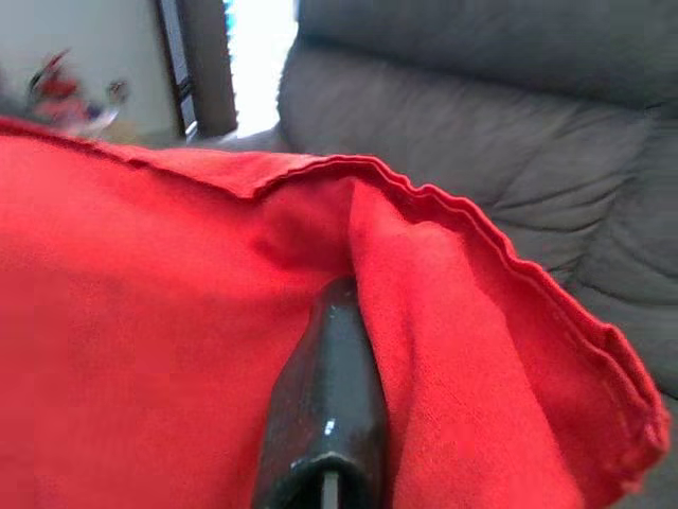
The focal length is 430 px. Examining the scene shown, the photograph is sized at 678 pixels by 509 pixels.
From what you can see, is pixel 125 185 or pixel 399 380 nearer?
pixel 399 380

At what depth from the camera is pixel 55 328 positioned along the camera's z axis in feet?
0.333

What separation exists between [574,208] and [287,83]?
1.902ft

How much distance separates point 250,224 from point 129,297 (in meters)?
0.033

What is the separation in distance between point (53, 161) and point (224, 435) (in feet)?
0.295

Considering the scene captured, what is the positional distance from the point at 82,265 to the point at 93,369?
2.5cm

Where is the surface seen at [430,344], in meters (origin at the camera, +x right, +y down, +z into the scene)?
(0.014, 0.014, 0.063)

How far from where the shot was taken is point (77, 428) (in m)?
0.095

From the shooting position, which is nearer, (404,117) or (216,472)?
(216,472)

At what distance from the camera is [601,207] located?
0.562m

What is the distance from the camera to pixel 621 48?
507 millimetres

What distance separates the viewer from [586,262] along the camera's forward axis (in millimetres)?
585

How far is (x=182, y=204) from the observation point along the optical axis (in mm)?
110

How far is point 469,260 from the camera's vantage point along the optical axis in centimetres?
8.0

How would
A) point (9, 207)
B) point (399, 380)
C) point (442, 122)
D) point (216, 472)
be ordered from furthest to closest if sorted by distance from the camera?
point (442, 122) → point (9, 207) → point (216, 472) → point (399, 380)

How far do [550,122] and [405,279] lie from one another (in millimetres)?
605

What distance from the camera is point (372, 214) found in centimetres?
8.8

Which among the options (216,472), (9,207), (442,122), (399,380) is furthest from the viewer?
(442,122)

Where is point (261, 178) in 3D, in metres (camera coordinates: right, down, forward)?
(-0.018, -0.016, 0.100)

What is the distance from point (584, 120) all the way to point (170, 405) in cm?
62.4

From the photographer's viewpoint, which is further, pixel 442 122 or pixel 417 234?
pixel 442 122

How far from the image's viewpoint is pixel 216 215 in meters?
0.108

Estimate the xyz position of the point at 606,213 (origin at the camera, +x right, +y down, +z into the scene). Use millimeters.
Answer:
(352, -45, 562)
